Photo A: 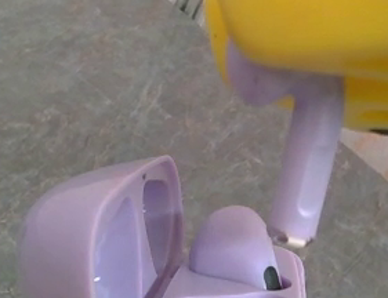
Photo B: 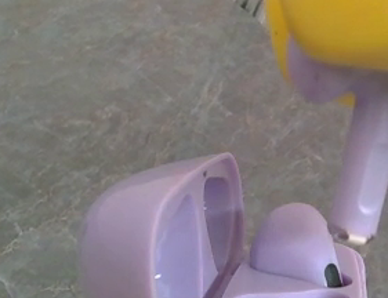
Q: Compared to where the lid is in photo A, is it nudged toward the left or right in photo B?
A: right
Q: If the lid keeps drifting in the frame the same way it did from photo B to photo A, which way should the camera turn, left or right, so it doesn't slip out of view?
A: left
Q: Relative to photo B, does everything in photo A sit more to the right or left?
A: left
